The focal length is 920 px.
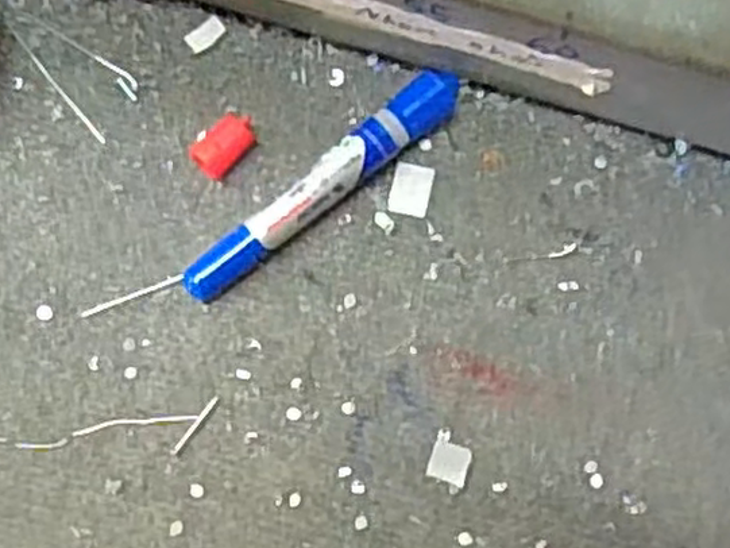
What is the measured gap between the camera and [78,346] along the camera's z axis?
37.2cm

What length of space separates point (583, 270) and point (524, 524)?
0.109 meters

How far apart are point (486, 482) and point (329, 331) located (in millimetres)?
90

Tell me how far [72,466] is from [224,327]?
8.3 cm

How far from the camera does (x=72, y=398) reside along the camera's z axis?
370 mm

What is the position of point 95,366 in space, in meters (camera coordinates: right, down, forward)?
(-0.111, 0.038, 0.372)

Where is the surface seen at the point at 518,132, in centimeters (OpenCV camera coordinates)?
(6.6, -6.1, 39.9)

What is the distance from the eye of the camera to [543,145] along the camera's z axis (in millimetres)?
400

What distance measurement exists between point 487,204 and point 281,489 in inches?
5.81

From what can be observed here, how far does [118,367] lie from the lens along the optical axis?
37.3cm

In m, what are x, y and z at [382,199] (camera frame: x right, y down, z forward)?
(0.007, -0.032, 0.391)

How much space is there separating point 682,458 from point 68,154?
28.8 centimetres

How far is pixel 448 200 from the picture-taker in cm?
39.5

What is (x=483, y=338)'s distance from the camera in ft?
1.286

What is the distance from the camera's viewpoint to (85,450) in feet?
1.206

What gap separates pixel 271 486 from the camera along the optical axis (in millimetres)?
375

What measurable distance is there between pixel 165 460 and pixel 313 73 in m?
0.174

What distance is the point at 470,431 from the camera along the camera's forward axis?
1.269 feet
